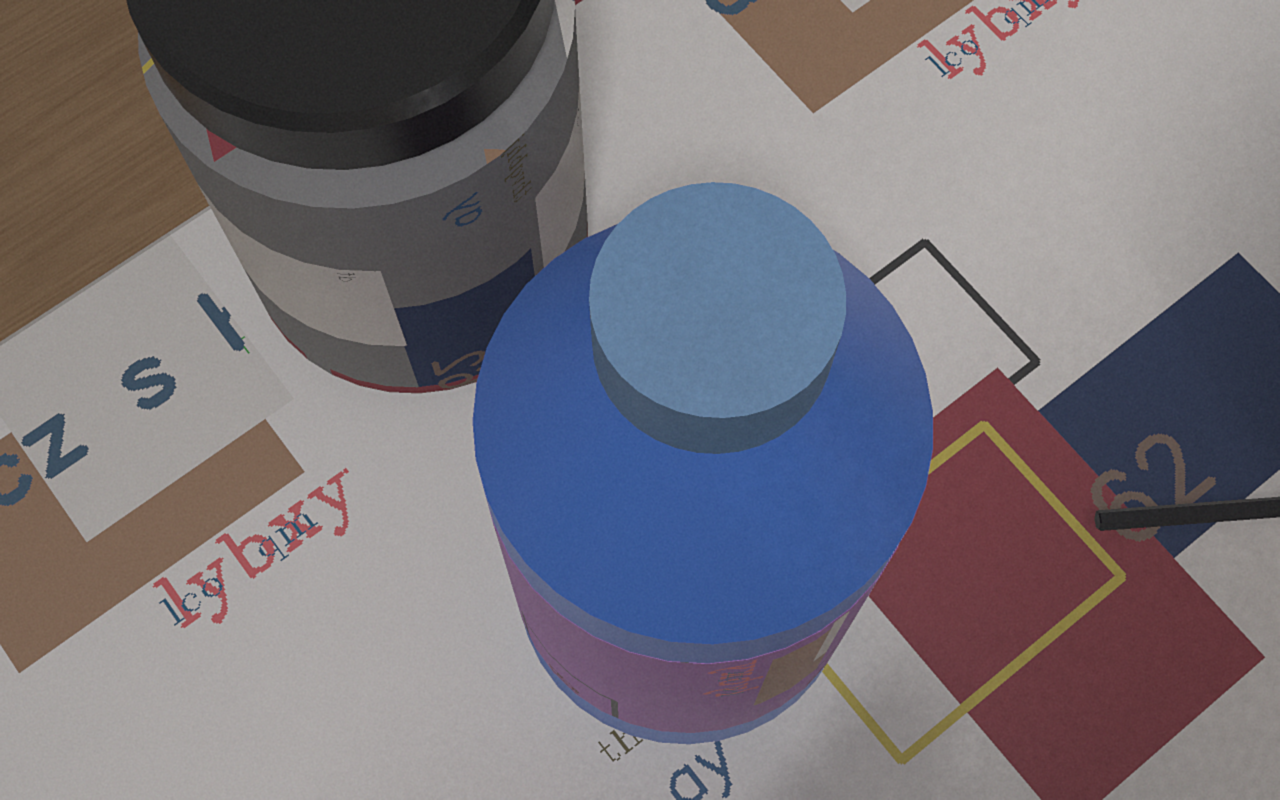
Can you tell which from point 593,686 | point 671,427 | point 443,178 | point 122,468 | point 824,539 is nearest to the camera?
point 671,427

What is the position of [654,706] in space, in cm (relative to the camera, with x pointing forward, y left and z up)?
(26.3, -0.2, -5.1)

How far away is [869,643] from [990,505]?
3.8cm

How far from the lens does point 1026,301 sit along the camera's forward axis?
0.33 m

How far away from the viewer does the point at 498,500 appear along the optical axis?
21.7 centimetres

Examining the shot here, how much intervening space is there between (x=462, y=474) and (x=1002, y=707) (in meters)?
0.12

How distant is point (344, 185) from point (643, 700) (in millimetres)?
96

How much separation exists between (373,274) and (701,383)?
0.10 metres

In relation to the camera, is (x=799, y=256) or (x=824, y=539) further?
(x=824, y=539)

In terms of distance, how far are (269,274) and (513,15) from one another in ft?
0.25

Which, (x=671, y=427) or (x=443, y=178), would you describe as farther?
(x=443, y=178)

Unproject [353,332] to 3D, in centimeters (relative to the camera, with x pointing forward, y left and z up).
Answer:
(29.0, 5.2, 1.2)

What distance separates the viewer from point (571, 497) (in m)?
0.21

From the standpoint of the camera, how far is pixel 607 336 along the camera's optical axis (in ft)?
0.60

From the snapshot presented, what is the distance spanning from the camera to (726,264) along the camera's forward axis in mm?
186

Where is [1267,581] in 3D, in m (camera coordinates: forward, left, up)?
(0.312, -0.123, -0.036)

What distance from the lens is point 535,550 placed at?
0.702 feet

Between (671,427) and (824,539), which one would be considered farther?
(824,539)

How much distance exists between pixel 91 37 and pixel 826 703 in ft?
3.13

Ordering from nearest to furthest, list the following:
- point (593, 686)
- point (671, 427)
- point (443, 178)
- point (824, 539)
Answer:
point (671, 427), point (824, 539), point (443, 178), point (593, 686)

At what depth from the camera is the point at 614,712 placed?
0.28 m

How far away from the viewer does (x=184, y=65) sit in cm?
22.8

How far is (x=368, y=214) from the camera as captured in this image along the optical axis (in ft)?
0.80
